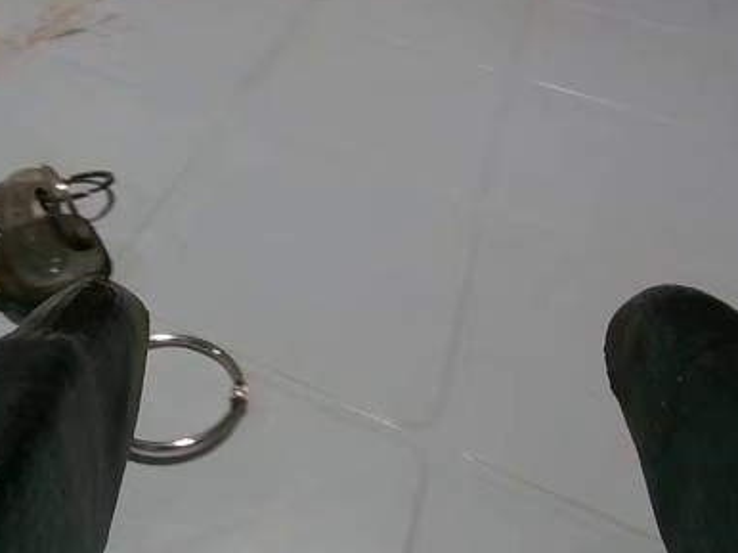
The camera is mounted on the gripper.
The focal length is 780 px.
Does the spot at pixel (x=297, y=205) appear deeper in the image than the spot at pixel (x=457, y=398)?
yep
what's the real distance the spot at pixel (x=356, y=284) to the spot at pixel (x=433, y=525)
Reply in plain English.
The spot at pixel (x=356, y=284) and the spot at pixel (x=433, y=525) sit about 8.7 cm from each other.
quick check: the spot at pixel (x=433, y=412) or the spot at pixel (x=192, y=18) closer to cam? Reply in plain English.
Between the spot at pixel (x=192, y=18) and the spot at pixel (x=433, y=412), the nearer to the camera turns out to be the spot at pixel (x=433, y=412).
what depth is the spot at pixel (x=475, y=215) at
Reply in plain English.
The estimated depth of the spot at pixel (x=475, y=215) from the camera is 29.2 cm.
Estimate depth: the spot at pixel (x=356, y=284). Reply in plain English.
The distance from the camera to the spot at pixel (x=356, y=284) is 25.3 cm.
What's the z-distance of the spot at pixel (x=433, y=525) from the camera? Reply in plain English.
The camera depth at the spot at pixel (x=433, y=525) is 19.2 cm.
